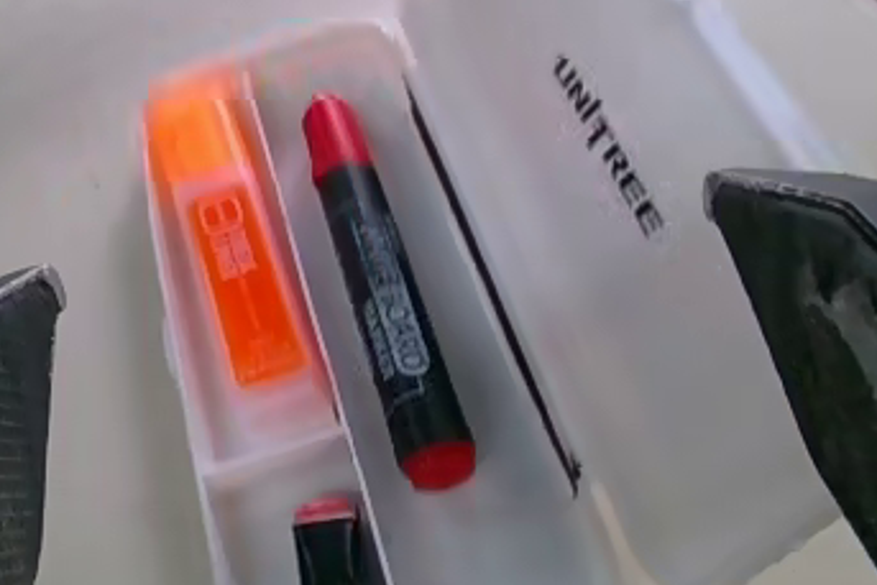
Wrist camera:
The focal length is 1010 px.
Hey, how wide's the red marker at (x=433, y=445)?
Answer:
Approx. 0.017 m
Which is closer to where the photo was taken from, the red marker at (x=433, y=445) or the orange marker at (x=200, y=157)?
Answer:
The red marker
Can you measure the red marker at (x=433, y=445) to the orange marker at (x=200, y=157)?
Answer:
Approx. 0.110 m
